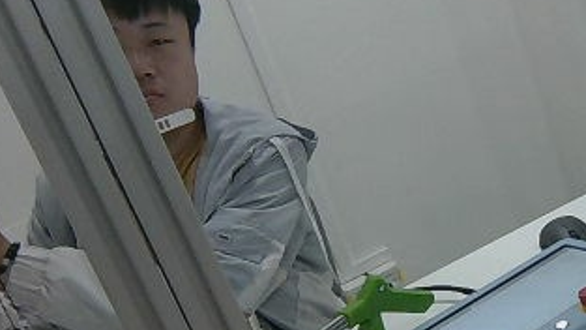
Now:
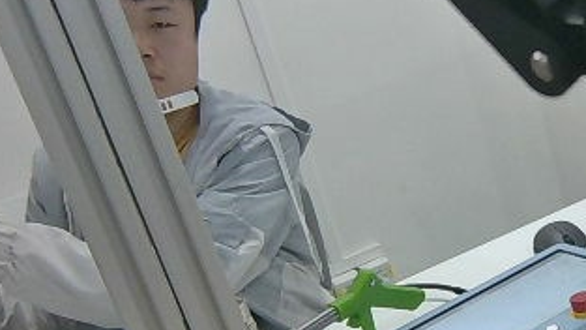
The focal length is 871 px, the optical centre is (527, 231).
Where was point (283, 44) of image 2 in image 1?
[281, 54]
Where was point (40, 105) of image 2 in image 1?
[38, 131]
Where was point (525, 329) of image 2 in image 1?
[535, 325]
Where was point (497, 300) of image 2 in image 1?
[506, 299]
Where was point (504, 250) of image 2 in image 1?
[511, 248]
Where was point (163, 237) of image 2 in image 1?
[167, 255]
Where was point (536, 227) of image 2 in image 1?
[541, 223]
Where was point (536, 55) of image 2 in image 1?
moved
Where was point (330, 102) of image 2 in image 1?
[330, 109]
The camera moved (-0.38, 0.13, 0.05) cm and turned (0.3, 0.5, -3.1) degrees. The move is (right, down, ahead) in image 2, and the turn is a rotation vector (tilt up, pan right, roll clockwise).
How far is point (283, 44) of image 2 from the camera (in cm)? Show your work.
Match in image 1: (281, 54)
Lens distortion: small
With the camera's turn undone = (281, 54) rotated by (-0.3, -0.5, 3.1) degrees = (283, 45)
Parallax in y = 45 - 44 = 1 px, too small to triangulate
Depth ≈ 244.1 cm
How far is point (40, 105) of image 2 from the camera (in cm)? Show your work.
Match in image 1: (38, 131)
Lens distortion: small
With the camera's turn undone = (38, 131) rotated by (-0.3, -0.5, 3.1) degrees = (34, 109)
Parallax in x = 34 - 40 = -6 px, too small to triangulate
Depth ≈ 46.1 cm
